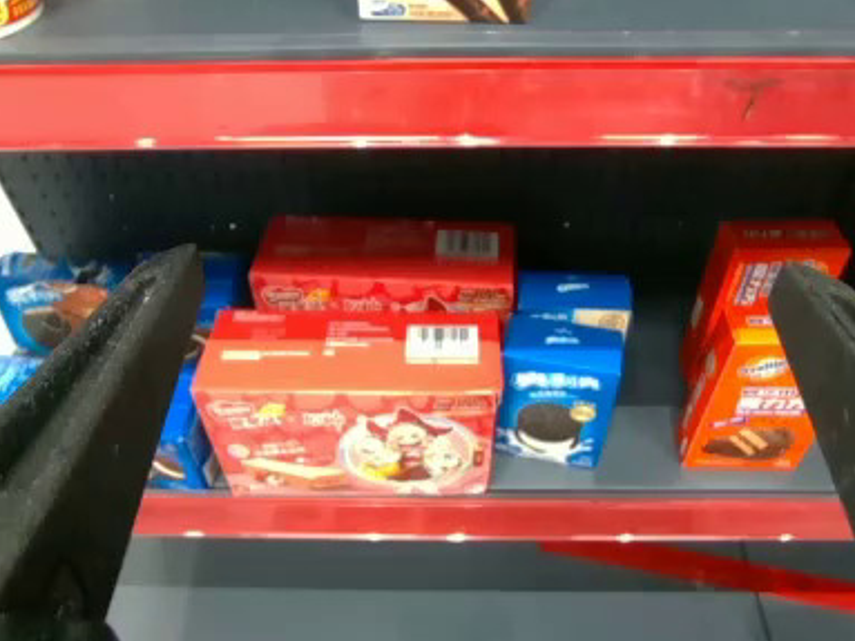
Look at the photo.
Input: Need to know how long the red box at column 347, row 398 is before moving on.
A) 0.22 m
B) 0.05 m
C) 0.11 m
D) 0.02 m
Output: A
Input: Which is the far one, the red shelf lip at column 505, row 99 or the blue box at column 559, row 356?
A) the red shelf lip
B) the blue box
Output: B
